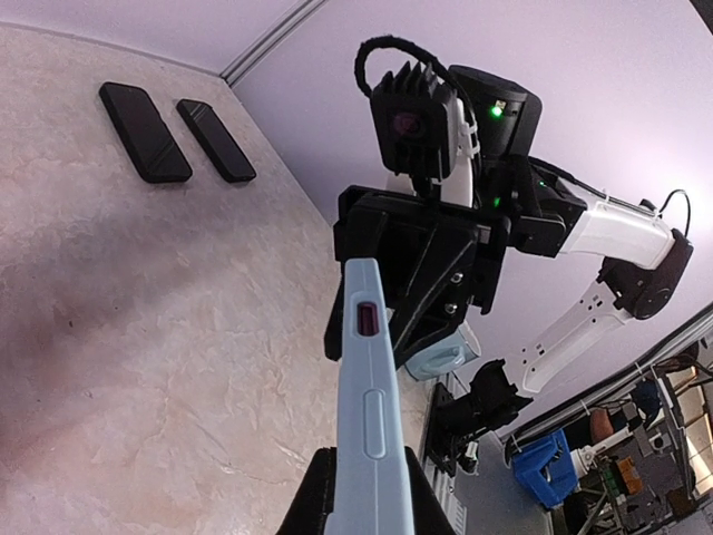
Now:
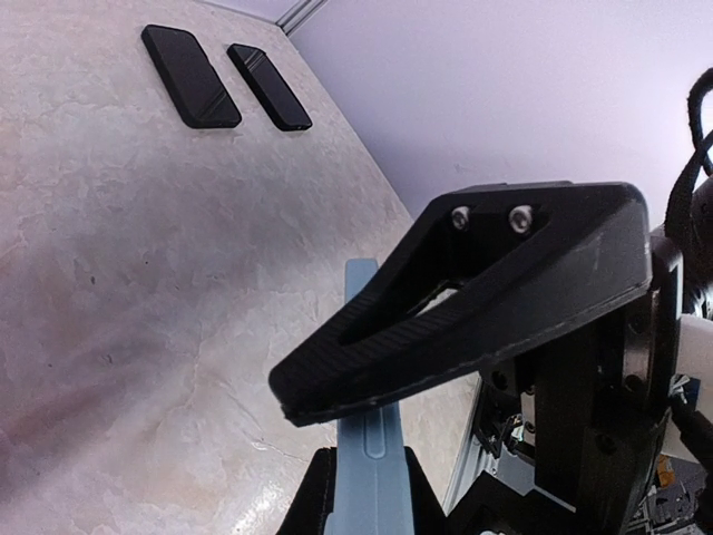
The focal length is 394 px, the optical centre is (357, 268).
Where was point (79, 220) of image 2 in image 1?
[55, 269]
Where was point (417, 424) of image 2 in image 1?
hidden
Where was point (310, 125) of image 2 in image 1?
[254, 176]
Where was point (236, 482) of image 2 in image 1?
[210, 502]
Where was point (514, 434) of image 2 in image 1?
[467, 454]
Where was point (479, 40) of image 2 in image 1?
hidden
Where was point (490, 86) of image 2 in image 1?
hidden
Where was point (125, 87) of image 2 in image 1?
[87, 144]
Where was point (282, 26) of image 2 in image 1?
[226, 78]
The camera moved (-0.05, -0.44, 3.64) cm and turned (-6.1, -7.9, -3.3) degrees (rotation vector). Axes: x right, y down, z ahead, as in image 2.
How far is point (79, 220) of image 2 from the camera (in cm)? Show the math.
Same point in image 1: (55, 269)
Lens distortion: too large to triangulate
Depth by eye ≈ 20.8 cm
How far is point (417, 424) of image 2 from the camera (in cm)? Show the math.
Same point in image 1: hidden, so can't triangulate
Depth by eye ≈ 39.1 cm
